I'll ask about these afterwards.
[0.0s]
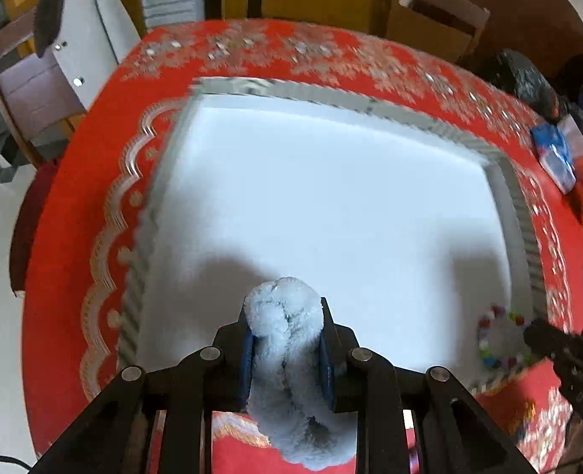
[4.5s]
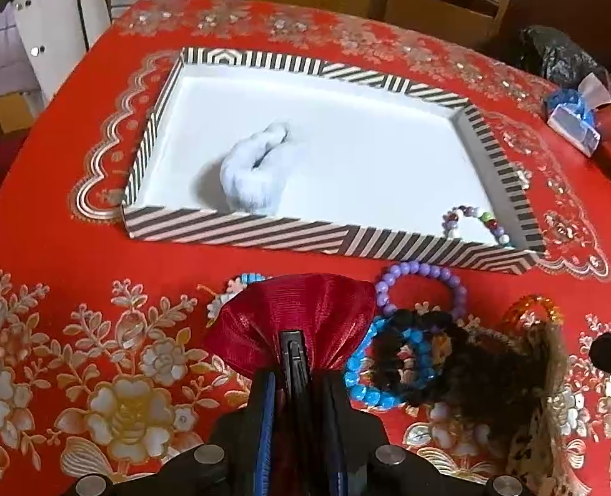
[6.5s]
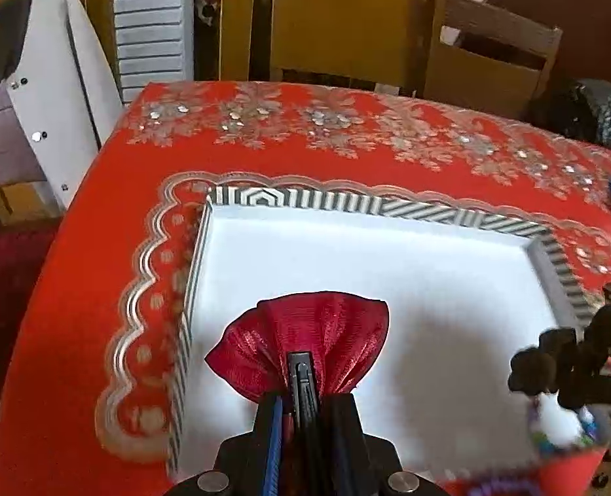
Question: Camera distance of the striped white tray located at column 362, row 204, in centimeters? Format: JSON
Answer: {"value_cm": 33.8}

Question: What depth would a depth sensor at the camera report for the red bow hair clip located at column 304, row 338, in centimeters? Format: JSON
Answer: {"value_cm": 12.4}

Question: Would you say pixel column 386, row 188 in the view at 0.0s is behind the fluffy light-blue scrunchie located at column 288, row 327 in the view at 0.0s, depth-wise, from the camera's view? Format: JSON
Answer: {"value": true}

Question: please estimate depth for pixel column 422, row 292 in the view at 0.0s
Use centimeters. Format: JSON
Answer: {"value_cm": 17.2}

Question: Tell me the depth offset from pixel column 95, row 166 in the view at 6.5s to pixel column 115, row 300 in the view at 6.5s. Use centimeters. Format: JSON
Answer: {"value_cm": -11.2}

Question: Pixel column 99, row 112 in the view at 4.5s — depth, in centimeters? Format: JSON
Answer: {"value_cm": 32.0}

